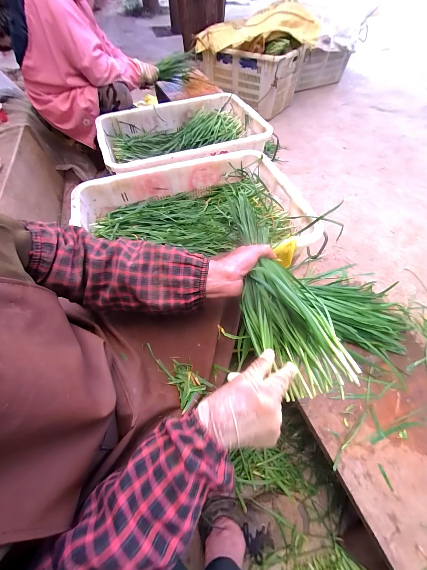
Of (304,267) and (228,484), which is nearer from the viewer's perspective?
(228,484)

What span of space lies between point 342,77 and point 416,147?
1177 millimetres

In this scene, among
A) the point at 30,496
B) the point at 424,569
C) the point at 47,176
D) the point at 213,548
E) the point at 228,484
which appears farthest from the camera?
the point at 47,176

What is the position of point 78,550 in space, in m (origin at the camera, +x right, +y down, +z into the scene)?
(-0.114, 0.224, 0.188)

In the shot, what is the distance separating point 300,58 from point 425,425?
6.704 feet

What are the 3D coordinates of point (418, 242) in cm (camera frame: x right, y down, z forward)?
(97.0, -20.1, 105.5)

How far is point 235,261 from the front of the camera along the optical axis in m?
0.36

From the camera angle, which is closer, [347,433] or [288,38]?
[347,433]

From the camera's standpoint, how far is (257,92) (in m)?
1.57

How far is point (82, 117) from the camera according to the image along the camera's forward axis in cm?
101.3

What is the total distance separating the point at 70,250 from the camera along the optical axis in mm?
321

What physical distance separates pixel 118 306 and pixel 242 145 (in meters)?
0.81

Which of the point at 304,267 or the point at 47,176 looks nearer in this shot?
the point at 304,267

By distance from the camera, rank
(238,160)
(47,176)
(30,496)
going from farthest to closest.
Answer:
(47,176) > (238,160) > (30,496)

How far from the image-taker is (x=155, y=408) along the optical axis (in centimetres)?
34.9

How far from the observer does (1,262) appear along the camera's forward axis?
21.3 cm

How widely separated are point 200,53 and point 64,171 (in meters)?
1.15

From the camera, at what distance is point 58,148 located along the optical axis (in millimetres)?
1194

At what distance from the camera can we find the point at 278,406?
24.1cm

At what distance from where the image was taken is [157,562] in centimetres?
19.4

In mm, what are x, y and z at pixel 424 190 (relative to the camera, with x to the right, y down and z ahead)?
(1186, -527, 1254)

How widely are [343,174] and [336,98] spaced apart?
3.513ft

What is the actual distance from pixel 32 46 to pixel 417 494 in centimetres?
170.2
